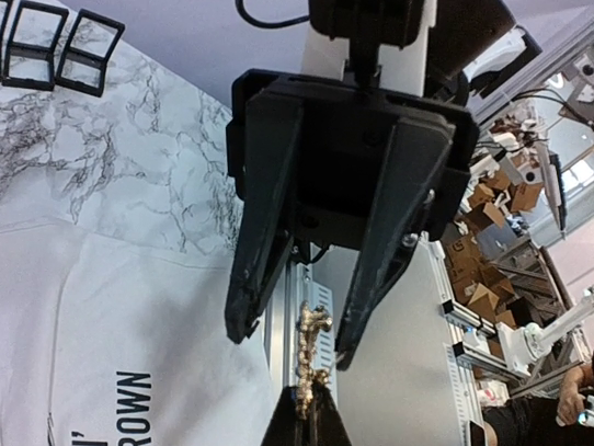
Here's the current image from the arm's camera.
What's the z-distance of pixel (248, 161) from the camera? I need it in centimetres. The camera is 11.4 centimetres from pixel (248, 161).
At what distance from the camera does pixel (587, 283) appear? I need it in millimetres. It's about 2431 millimetres away.
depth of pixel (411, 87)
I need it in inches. Somewhere near 5.5 inches.
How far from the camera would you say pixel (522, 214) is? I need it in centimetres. Around 405.3 centimetres.
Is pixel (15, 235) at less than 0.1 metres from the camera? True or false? False
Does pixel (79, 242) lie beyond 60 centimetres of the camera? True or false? False
